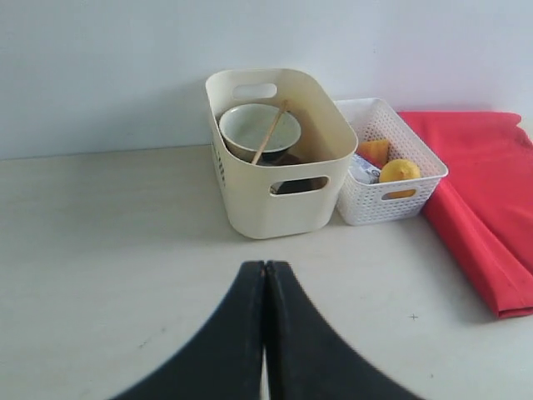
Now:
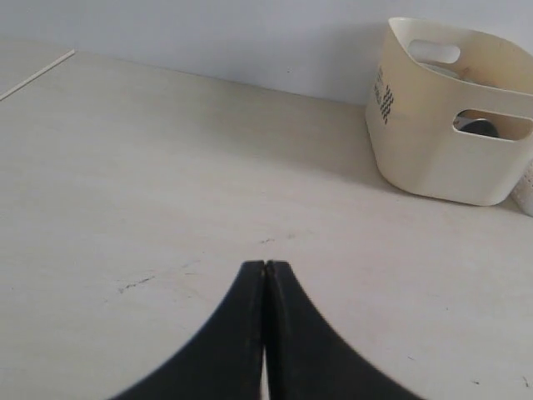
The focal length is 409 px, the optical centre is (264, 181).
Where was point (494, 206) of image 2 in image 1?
[322, 228]
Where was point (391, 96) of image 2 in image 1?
[221, 165]
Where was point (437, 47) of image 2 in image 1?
[257, 86]
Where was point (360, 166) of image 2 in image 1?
[215, 222]
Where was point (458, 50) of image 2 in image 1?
[274, 86]
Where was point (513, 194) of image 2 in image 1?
[336, 209]
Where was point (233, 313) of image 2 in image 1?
on the gripper
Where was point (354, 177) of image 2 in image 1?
[211, 238]
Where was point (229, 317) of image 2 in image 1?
on the gripper
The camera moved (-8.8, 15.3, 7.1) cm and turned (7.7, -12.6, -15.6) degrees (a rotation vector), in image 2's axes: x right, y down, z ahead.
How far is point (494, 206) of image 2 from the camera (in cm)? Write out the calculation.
In image 1: (322, 228)
Lens distortion: small
Corrected for the turn = (322, 228) rotated by (-7.7, 12.6, 15.6) degrees = (396, 317)
Parallax in y = 317 - 206 = 111 px
Pixels from centre = 317 - 181 = 136 px
Depth = (focal length * move down - pixels from centre * move ahead) / parallax = (409 * 15.3 - 136 * 7.1) / 111 = (6257.7 - 965.6) / 111 = 5292.1 / 111 = 47.7 cm
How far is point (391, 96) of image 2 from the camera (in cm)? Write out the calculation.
In image 1: (221, 165)
Lens distortion: small
Corrected for the turn = (221, 165) rotated by (-7.7, 12.6, 15.6) degrees = (309, 221)
Parallax in y = 221 - 96 = 125 px
Pixels from centre = 221 - 181 = 40 px
Depth = (focal length * move down - pixels from centre * move ahead) / parallax = (409 * 15.3 - 40 * 7.1) / 125 = (6257.7 - 284) / 125 = 5973.7 / 125 = 47.8 cm
